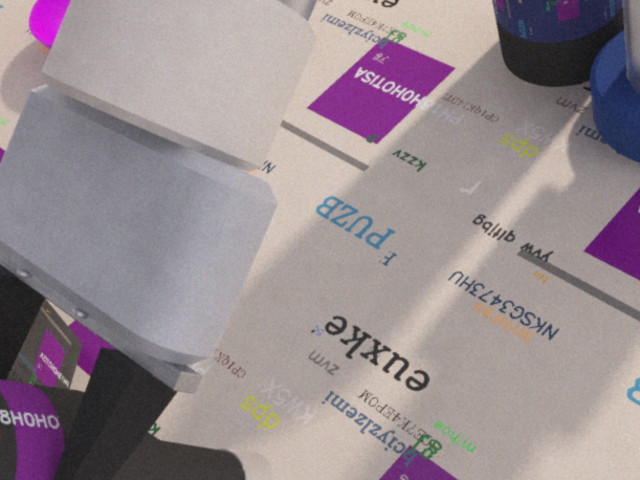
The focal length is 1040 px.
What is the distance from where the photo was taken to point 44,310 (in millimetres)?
640

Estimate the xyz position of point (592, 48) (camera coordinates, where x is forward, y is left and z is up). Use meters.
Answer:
(0.686, -0.180, 0.126)

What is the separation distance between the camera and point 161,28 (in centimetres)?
29.6

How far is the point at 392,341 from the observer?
61.7 cm

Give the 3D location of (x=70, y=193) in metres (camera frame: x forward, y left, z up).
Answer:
(0.328, 0.078, 0.014)

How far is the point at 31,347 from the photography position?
0.623 meters

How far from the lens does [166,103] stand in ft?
0.976

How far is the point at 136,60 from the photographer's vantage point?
297mm

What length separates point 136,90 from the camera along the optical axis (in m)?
0.297

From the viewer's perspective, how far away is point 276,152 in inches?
29.34

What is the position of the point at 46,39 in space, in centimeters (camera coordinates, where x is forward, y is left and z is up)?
(86.5, 22.3, 16.4)

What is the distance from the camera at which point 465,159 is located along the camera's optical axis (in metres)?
0.691
